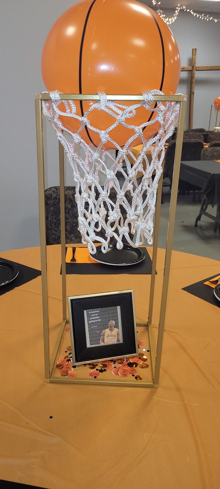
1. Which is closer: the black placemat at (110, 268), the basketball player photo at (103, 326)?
The basketball player photo
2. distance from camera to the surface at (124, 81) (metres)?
0.94 meters
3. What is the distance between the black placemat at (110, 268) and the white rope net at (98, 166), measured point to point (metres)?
0.66 meters
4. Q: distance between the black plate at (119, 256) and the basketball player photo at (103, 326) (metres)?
0.64 meters
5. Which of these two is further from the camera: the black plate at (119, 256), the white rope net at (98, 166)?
The black plate
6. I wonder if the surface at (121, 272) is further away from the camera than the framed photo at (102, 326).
Yes
